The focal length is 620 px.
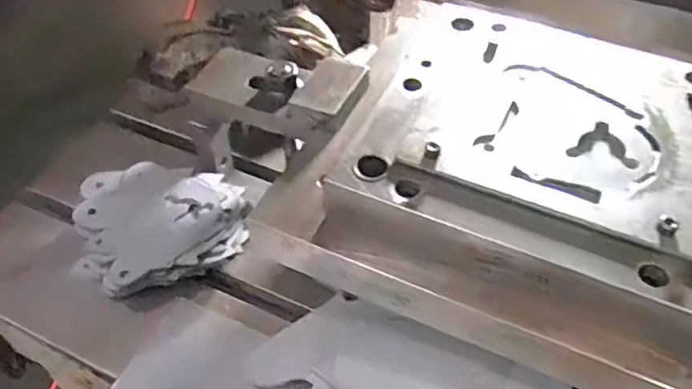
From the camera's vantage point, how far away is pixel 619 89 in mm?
558

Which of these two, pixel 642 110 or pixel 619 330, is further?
pixel 642 110

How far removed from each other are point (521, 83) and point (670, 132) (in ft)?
0.426

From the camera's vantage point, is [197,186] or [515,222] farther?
[197,186]

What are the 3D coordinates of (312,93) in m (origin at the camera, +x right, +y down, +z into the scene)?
(-0.033, -0.098, 0.605)

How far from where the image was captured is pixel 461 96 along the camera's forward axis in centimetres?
55.5

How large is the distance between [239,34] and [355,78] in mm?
325

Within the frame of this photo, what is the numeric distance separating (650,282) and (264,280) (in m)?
0.385

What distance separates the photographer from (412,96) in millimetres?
562

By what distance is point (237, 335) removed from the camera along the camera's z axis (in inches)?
23.28

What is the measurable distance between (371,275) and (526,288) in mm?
127

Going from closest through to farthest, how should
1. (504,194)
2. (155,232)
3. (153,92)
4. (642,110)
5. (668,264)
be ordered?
(668,264) < (504,194) < (642,110) < (155,232) < (153,92)

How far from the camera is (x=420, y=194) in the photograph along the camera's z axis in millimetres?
484

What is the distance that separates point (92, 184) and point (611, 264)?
548 millimetres

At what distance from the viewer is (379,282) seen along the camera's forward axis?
0.523m

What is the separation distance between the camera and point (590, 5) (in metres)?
1.039

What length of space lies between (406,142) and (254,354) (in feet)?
0.814

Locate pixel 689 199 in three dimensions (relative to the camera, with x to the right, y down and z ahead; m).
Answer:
(0.259, 0.004, 0.471)

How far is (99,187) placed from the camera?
0.695 metres

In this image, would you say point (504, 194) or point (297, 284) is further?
point (297, 284)

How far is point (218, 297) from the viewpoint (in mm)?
654

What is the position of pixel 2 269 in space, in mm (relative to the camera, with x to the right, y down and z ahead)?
(-393, 85, 694)

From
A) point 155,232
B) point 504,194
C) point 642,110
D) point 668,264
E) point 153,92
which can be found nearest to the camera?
point 668,264
